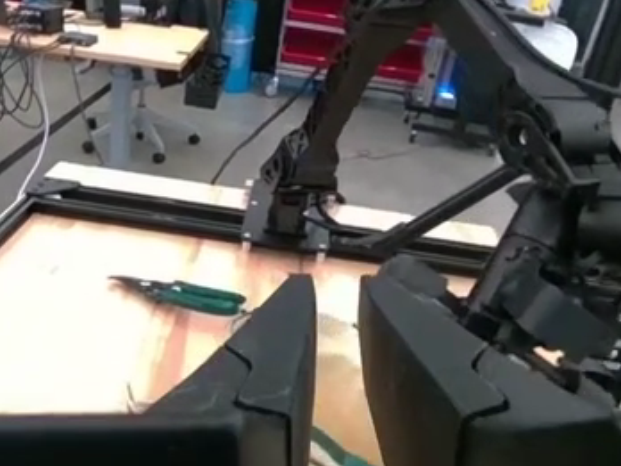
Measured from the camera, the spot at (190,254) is 79 centimeters away.
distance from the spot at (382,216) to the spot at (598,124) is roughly 57 centimeters
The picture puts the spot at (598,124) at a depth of 43 centimeters.
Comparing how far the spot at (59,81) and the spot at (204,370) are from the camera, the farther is the spot at (59,81).
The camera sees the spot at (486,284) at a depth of 42 centimeters.
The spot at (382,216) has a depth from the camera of 99 centimeters.
